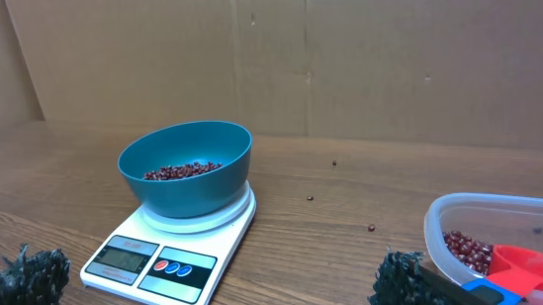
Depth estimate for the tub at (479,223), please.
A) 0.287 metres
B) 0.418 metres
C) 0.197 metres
A
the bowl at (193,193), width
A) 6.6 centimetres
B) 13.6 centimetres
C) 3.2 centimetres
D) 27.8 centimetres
B
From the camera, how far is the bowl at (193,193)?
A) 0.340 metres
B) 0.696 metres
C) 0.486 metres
A
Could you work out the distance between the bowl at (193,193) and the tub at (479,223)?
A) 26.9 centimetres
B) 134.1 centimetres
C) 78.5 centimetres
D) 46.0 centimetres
A
